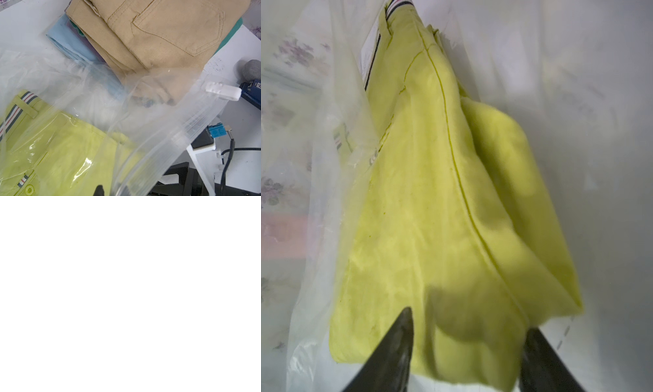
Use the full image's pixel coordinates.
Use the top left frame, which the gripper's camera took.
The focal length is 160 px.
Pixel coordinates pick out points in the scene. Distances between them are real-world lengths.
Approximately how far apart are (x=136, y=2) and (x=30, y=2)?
1.040ft

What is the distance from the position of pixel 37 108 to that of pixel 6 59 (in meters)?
0.14

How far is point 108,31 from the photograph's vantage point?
26.2cm

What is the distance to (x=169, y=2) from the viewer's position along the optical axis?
29.6 cm

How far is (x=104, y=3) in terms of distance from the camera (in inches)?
9.80

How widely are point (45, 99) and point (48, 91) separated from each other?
18 millimetres

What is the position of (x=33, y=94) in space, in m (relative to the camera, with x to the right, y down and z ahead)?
(-0.212, -0.007, 0.321)

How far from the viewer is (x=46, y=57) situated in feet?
1.17

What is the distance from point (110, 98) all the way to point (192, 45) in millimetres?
182

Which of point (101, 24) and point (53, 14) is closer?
point (101, 24)

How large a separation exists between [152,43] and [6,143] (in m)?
0.32

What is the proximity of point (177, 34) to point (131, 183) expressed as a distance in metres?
0.25

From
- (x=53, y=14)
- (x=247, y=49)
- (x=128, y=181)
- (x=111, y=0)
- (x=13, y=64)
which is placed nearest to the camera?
(x=128, y=181)

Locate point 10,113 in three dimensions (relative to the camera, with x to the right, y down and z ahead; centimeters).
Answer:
(-25.0, 3.0, 29.8)

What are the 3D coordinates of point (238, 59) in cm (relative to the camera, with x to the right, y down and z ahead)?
(28.6, -9.5, 46.1)

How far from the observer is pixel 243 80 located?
0.44m

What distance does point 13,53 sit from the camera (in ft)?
1.14

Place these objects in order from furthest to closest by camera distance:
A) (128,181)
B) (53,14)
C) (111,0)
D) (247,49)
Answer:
(247,49), (53,14), (111,0), (128,181)

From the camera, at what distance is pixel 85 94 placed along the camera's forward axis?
34.1cm

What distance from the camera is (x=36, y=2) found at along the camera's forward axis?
0.40m

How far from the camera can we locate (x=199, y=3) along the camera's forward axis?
0.31 m

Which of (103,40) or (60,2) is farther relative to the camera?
(60,2)
